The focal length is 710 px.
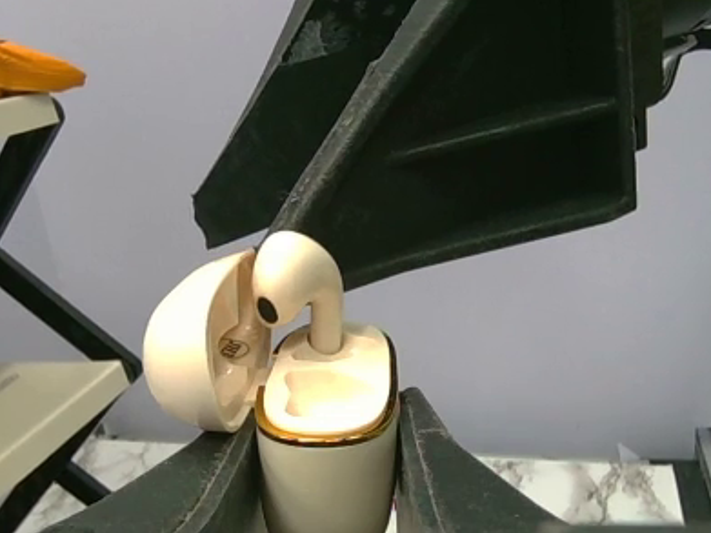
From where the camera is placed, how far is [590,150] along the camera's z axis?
0.155 metres

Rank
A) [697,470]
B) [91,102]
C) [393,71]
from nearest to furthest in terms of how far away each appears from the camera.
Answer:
[393,71] → [697,470] → [91,102]

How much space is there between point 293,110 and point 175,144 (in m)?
0.629

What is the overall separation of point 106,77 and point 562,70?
72.0cm

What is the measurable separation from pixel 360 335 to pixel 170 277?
0.747 meters

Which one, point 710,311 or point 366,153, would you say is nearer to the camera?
point 366,153

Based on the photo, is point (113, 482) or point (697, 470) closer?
point (697, 470)

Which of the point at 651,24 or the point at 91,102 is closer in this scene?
the point at 651,24

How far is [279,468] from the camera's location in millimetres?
106

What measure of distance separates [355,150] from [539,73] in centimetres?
4.4

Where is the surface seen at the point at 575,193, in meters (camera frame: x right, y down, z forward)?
(0.049, -0.016, 0.160)

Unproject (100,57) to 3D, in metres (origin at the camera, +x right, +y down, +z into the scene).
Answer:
(-0.272, -0.222, 0.777)

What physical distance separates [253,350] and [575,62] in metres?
0.090

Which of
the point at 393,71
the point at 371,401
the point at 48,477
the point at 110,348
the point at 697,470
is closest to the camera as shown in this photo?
the point at 371,401

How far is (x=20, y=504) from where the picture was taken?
0.650 m

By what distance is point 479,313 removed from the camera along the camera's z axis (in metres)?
0.762

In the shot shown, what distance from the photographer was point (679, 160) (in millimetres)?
663

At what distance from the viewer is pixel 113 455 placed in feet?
2.815

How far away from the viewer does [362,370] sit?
0.123m

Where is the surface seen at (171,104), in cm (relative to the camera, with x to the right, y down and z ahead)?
(-19.6, -17.2, 77.3)

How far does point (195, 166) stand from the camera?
0.792 metres

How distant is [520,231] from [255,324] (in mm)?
63

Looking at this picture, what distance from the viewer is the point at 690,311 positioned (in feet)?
2.314
